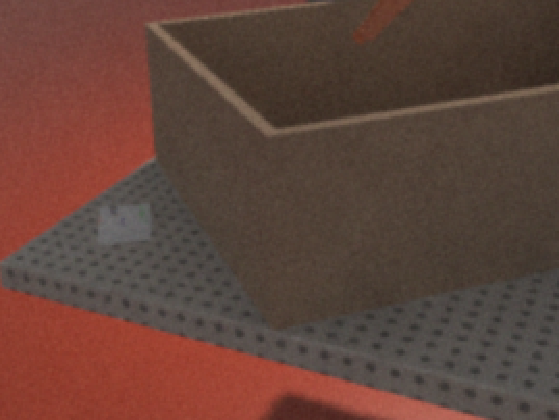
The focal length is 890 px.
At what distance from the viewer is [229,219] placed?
2.666 ft

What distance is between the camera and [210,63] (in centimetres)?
104.8

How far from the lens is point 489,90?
1210 millimetres

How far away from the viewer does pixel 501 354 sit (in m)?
0.718

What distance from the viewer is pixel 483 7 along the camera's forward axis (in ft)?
3.790

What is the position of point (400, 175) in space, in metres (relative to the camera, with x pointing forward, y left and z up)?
(0.733, -0.096, 0.029)

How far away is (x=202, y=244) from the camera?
0.884 metres

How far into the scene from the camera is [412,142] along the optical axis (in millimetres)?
724

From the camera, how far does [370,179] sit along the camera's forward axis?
28.50 inches

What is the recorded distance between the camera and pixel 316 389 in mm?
1910
